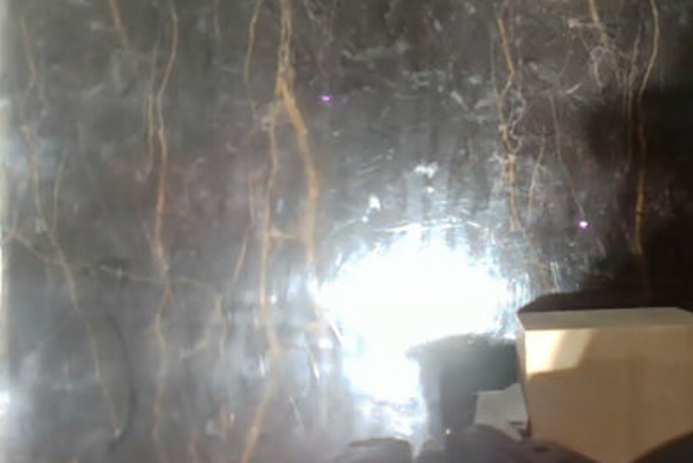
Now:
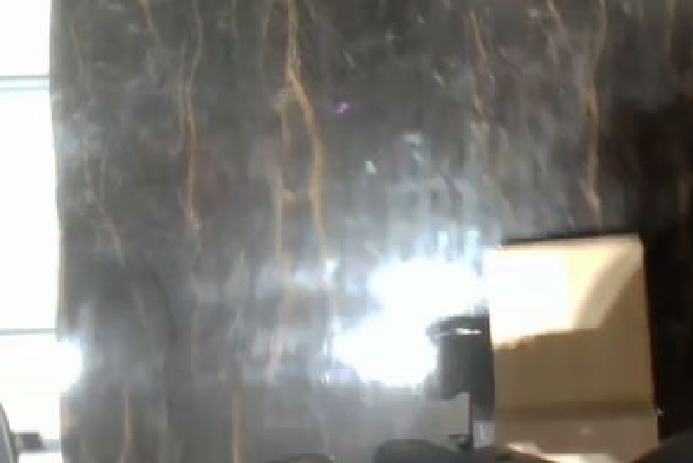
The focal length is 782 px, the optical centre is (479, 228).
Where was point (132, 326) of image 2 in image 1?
[85, 382]
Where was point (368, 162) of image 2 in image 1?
[371, 195]
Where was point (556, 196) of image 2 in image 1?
[595, 244]
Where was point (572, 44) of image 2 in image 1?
[618, 62]
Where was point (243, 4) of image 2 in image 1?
[227, 1]
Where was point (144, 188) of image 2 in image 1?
[103, 217]
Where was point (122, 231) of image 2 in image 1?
[75, 268]
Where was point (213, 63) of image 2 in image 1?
[190, 71]
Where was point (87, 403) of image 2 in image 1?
out of view
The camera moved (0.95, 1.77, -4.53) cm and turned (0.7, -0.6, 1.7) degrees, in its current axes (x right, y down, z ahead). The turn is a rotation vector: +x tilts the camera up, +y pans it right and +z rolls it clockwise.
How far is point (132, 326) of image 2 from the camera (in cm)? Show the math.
In image 1: (85, 382)
Lens distortion: small
Without the rotation = (85, 382) rotated by (-0.7, 0.6, -1.7) degrees = (99, 403)
Disparity in y = 403 - 326 = 77 px
Pixels from centre = 403 - 228 = 175 px
Depth = (focal length * move down - pixels from centre * move ahead) / disparity = (782 * 1.77 - 175 * (-4.53)) / 77 = (1384.14 - (-792.75)) / 77 = 2176.89 / 77 = 28.3 cm
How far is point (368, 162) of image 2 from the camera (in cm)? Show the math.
In image 1: (371, 195)
Lens distortion: small
Without the rotation = (371, 195) rotated by (-0.7, 0.6, -1.7) degrees = (379, 208)
Disparity in y = 208 - 162 = 46 px
Pixels from centre = 208 - 228 = -20 px
Depth = (focal length * move down - pixels from centre * move ahead) / disparity = (782 * 1.77 - (-20) * (-4.53)) / 46 = (1384.14 - 90.6) / 46 = 1293.54 / 46 = 28.1 cm
